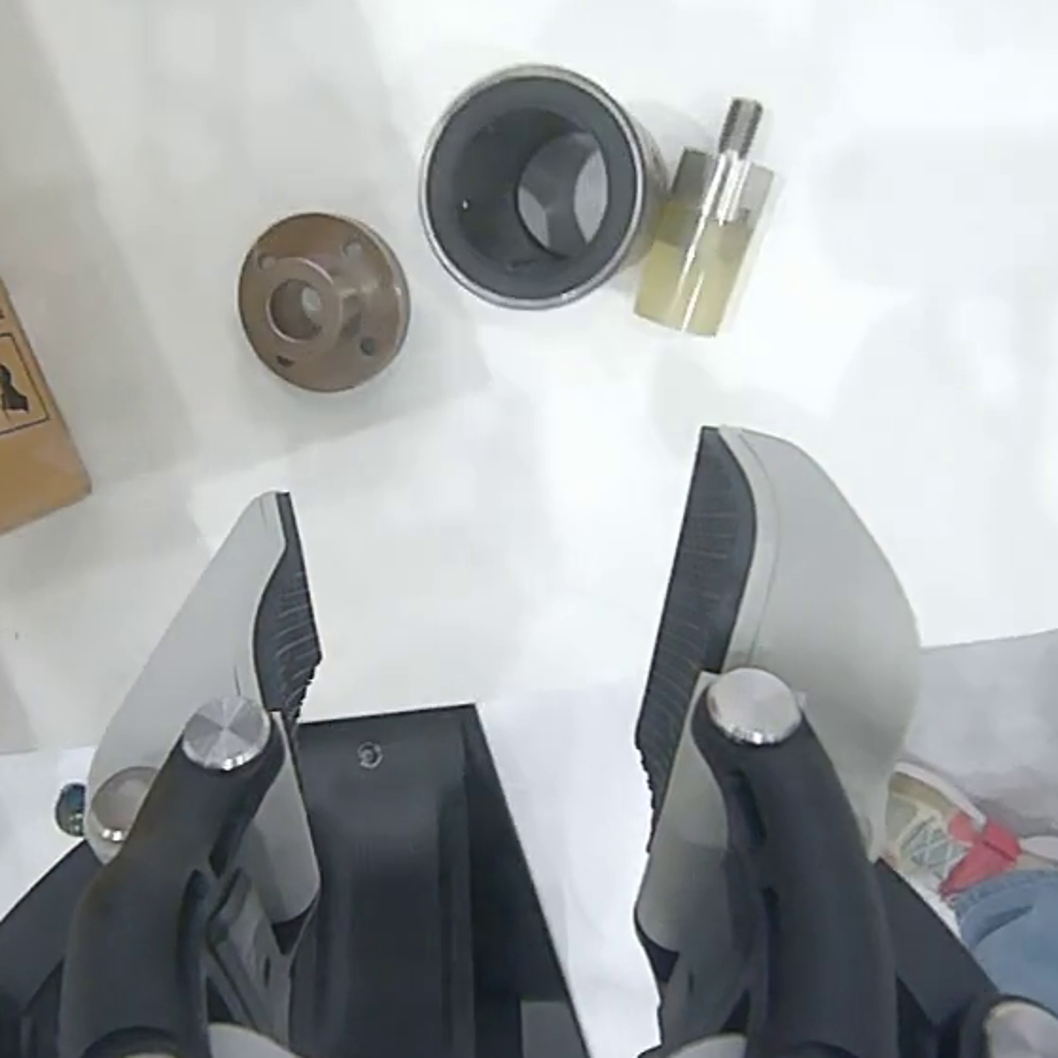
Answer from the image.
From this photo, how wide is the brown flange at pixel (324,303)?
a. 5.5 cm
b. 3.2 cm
a. 5.5 cm
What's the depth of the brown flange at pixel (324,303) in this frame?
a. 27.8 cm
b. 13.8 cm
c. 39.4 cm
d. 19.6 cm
a. 27.8 cm
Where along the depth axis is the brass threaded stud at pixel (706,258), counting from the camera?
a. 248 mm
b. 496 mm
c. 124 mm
a. 248 mm
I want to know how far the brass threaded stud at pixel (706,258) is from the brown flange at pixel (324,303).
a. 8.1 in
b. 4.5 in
b. 4.5 in
